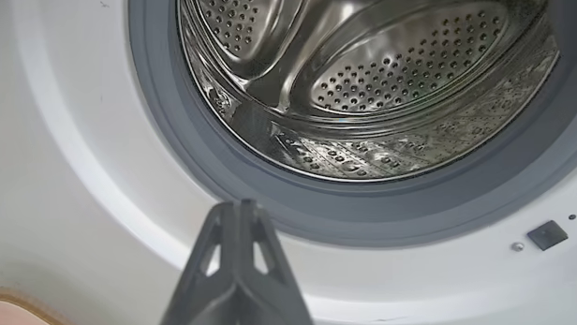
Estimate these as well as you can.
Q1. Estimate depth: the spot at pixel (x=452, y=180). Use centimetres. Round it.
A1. It's 41 centimetres away.

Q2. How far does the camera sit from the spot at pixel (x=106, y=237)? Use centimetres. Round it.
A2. Close to 42 centimetres.

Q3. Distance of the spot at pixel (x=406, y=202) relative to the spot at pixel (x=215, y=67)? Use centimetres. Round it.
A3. Best guess: 43 centimetres.

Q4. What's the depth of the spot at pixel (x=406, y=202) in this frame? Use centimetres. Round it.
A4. About 41 centimetres from the camera.

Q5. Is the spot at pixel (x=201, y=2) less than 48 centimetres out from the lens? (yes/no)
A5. No.

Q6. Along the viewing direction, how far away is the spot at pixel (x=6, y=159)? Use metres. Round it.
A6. Somewhere near 0.38 metres.

